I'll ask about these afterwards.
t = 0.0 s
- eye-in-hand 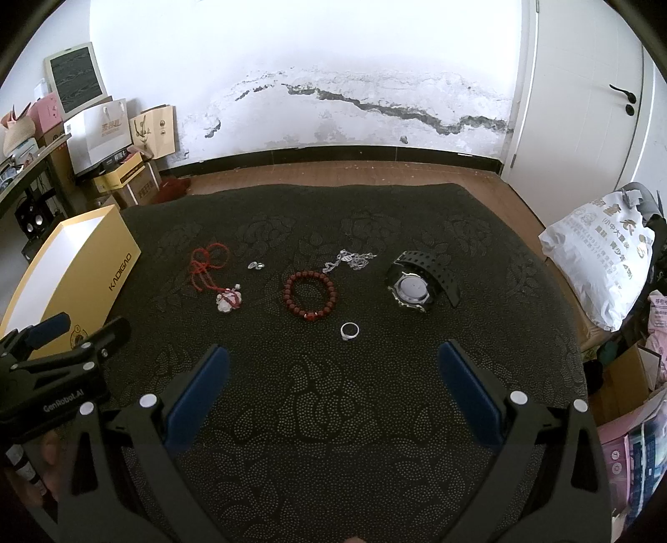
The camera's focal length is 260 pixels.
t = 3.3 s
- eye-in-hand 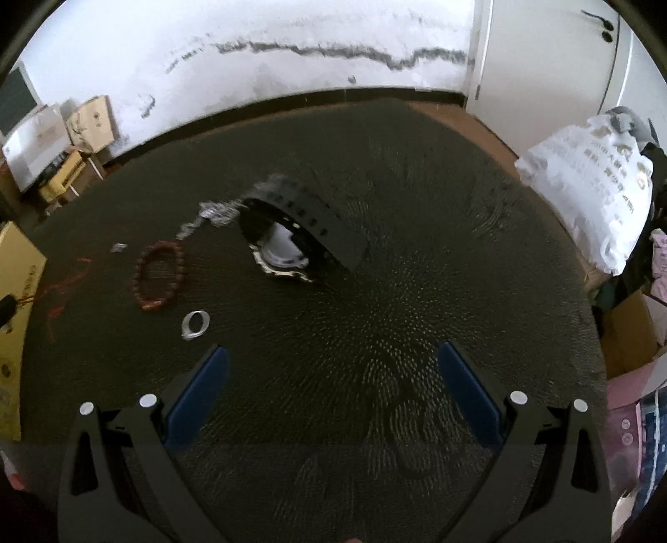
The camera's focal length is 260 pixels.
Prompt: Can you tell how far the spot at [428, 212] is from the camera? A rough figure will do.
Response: about 8 inches

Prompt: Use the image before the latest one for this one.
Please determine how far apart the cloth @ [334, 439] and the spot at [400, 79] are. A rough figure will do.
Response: about 63 inches

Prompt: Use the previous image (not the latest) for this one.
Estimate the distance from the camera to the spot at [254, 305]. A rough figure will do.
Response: about 11 inches

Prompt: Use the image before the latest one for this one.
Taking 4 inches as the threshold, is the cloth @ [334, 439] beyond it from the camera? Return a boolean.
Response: true

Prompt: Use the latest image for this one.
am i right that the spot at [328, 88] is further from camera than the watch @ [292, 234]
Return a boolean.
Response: true

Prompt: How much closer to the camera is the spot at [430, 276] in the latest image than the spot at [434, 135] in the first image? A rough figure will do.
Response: 47 inches

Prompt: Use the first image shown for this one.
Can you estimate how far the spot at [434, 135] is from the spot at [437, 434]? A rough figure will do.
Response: about 65 inches

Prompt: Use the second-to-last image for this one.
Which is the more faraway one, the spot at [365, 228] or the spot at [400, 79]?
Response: the spot at [400, 79]

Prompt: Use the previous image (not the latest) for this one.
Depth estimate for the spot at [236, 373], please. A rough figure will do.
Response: about 9 inches

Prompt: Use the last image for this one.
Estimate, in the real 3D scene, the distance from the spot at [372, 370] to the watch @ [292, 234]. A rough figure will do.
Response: about 3 inches

